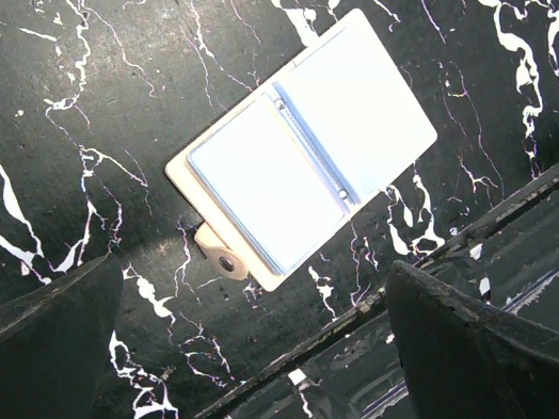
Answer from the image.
Q1. Find the distance between pixel (54,301) and the camera.
A1. 10.0 cm.

Q2. Guess how far pixel (190,118) is from the lens.
A2. 26.3 cm.

Q3. Distance from pixel (280,79) to pixel (190,118)?
A3. 5.8 cm.

